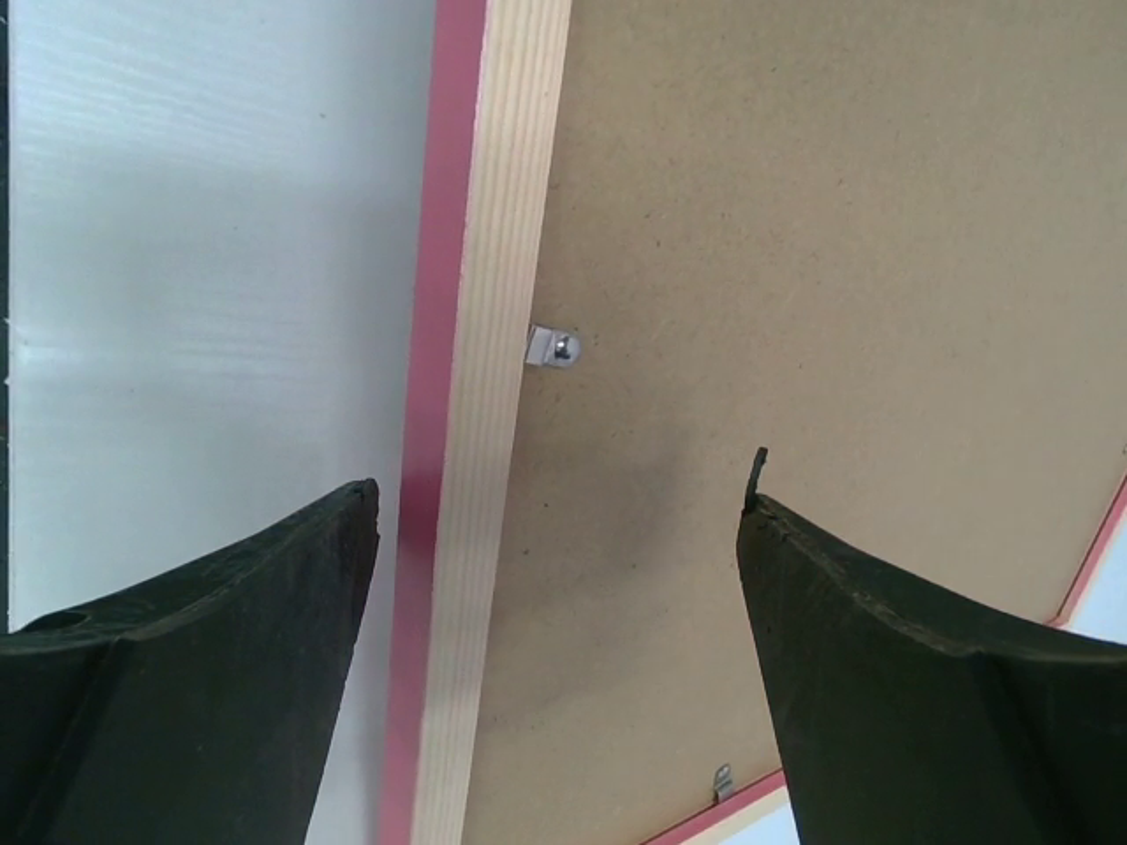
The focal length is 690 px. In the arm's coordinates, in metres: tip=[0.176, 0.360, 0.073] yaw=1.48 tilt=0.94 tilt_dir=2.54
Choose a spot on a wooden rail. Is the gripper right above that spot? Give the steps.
Wooden rail: pixel (502, 440)
Where the gripper would land: (515, 492)
Offset right in the picture ≈ -0.012 m
Offset up in the picture ≈ 0.015 m
Picture right, in the arm's axes = (cos(yaw), sin(yaw)) = (cos(1.48), sin(1.48)) = (0.091, 0.996)
Picture up, in the arm's axes = (-sin(yaw), cos(yaw)) = (-0.996, 0.091)
Move = offset right × picture right + offset up × picture up = -0.012 × (0.091, 0.996) + 0.015 × (-0.996, 0.091) = (-0.016, -0.011) m
Target = tip + move = (0.176, 0.360) + (-0.016, -0.011) = (0.160, 0.349) m
Distance to move = √((-0.016)² + (-0.011)²) = 0.019 m
Lined up (within 0.02 m)? 0.019 < 0.02, so yes
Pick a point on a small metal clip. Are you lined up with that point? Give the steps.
Small metal clip: pixel (555, 347)
Where the gripper would land: (515, 492)
Offset right in the picture ≈ 0.005 m
Offset up in the picture ≈ 0.034 m
Picture right, in the arm's axes = (cos(yaw), sin(yaw)) = (cos(1.48), sin(1.48)) = (0.091, 0.996)
Picture up, in the arm's axes = (-sin(yaw), cos(yaw)) = (-0.996, 0.091)
Move = offset right × picture right + offset up × picture up = 0.005 × (0.091, 0.996) + 0.034 × (-0.996, 0.091) = (-0.033, 0.008) m
Target = tip + move = (0.176, 0.360) + (-0.033, 0.008) = (0.143, 0.368) m
Distance to move = √((-0.033)² + 0.008²) = 0.034 m
Lined up (within 0.02 m)? 0.034 ≥ 0.02, so no
